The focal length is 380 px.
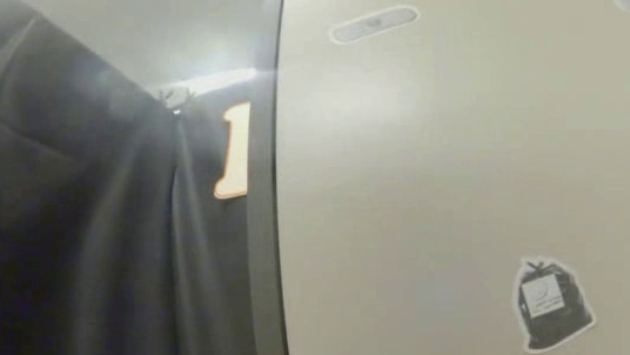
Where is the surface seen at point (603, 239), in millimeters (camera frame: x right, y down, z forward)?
(159, 31, 169)

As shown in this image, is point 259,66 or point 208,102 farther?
point 208,102

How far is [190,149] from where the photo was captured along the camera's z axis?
3.490ft

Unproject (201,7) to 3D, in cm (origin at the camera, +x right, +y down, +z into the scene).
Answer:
(-67.6, -113.7, 192.8)

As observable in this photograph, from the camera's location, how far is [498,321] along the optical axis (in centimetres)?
16.9

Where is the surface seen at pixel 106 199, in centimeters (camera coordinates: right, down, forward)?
(-46.7, 2.5, 77.4)

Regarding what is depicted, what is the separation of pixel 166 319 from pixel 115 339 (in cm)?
16.5

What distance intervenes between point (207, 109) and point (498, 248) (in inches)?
42.69

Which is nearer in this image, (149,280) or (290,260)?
(290,260)

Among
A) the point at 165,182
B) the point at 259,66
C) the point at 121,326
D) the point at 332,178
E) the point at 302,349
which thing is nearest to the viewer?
the point at 302,349

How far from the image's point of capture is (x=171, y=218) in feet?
3.123

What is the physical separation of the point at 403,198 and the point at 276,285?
3.49 inches

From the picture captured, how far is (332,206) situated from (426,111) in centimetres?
8.1

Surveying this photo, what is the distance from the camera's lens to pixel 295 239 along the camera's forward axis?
19.8 centimetres

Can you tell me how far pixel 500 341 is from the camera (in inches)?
6.47

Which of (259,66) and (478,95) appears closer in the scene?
(478,95)

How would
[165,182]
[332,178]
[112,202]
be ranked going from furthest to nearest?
1. [165,182]
2. [112,202]
3. [332,178]

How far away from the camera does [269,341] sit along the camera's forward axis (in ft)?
0.594

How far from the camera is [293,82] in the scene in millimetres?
242

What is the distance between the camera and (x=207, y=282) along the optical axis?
83.3 cm

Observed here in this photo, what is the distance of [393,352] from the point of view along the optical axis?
177 millimetres

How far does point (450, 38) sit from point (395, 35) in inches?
1.41

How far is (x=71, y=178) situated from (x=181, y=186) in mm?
349
